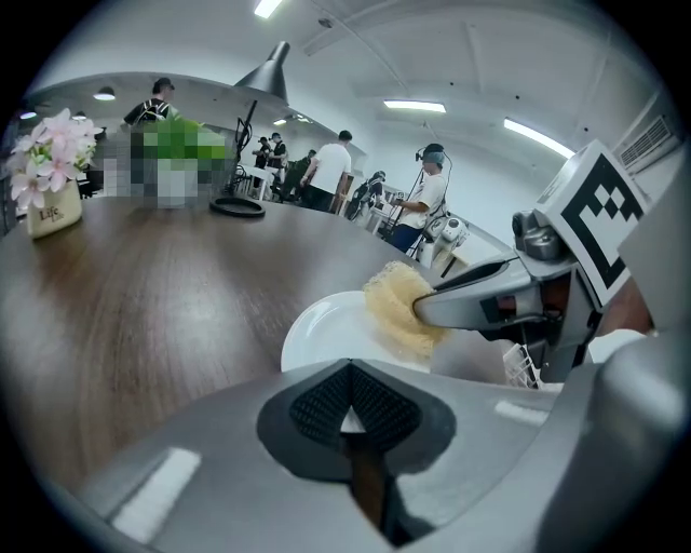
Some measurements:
**I'd like to know which is nearer the camera: the plate located at [319, 335] or the surface at [369, 239].**
the plate located at [319, 335]

**Estimate the distance from the camera to the surface at [365, 171]. [feet]**
around 12.1 feet

**Give an estimate of the distance between the plate located at [319, 335] and the surface at [475, 169]. [feet]**
around 12.9 feet

